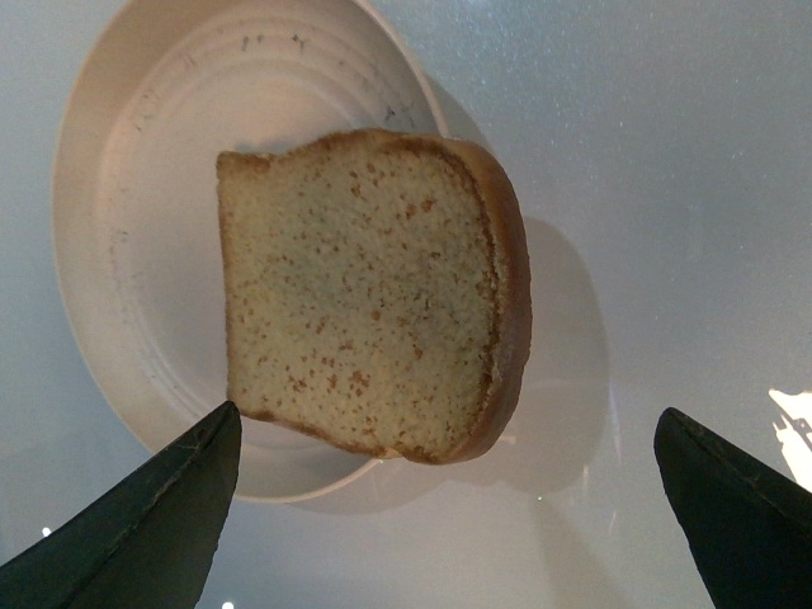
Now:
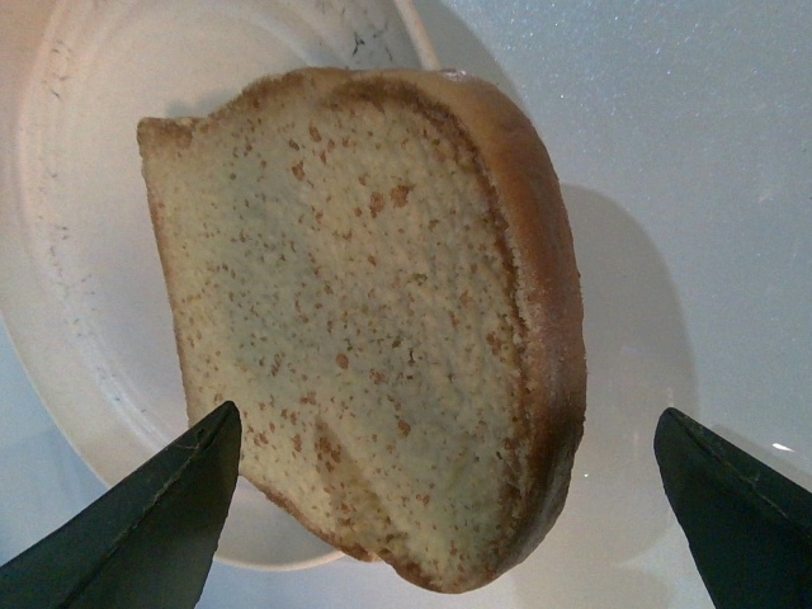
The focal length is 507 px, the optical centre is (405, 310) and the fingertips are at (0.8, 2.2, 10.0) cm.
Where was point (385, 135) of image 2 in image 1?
[420, 170]
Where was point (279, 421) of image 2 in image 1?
[319, 367]
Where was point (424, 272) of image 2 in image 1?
[439, 251]
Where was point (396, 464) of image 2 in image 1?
[411, 378]
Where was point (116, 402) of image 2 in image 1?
[152, 379]
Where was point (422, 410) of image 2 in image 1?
[432, 338]
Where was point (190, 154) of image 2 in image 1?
[266, 177]
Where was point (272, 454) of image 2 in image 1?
[309, 395]
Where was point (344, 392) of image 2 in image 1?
[375, 336]
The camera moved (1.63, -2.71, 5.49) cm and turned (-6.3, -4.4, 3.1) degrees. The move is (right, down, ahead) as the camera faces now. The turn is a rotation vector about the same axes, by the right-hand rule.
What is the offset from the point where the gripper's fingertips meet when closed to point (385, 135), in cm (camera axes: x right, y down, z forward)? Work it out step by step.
In image 1: (420, 170)
Lens distortion: small
With the camera's turn undone = (420, 170) rotated by (6.3, 4.4, -3.1) degrees = (451, 105)
Parallax in x = 451 - 385 = 66 px
Pixels from centre = 451 - 405 = 46 px
Depth = (focal length * move right - pixels from centre * move ahead) / parallax = (507 * 1.63 - 46 * 5.49) / 66 = (826.41 - 252.54) / 66 = 573.87 / 66 = 8.7 cm
Right of the camera = (x - centre x) * depth / focal length = (385 - 405) * 8.7 / 507 = -0.3 cm
Down from the camera = (y - centre y) * depth / focal length = (135 - 310) * 8.7 / 507 = -3.0 cm
Offset = (right, down, depth) - fingertips = (-0.3, -3.0, 8.7) - (0.8, 2.2, 10.0) = (-1.1, -5.2, -1.3) cm
Would the fingertips close on that exact spot? no
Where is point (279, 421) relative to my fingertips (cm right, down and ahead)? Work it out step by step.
In image 1: (319, 367)
Lens distortion: small
With the camera's turn undone = (319, 367) rotated by (6.3, 4.4, -3.1) degrees = (361, 314)
Parallax in y = 314 - 421 = -107 px
Pixels from centre = 314 - 310 = 4 px
Depth = (focal length * move down - pixels from centre * move ahead) / parallax = (507 * (-2.71) - 4 * 5.49) / (-107) = (-1373.97 - 21.96) / (-107) = -1395.93 / (-107) = 13.0 cm
Right of the camera = (x - centre x) * depth / focal length = (279 - 405) * 13.0 / 507 = -3.2 cm
Down from the camera = (y - centre y) * depth / focal length = (421 - 310) * 13.0 / 507 = 2.8 cm
Offset = (right, down, depth) - fingertips = (-3.2, 2.8, 13.0) - (0.8, 2.2, 10.0) = (-4.0, 0.6, 3.0) cm
Would the fingertips close on that exact spot? no
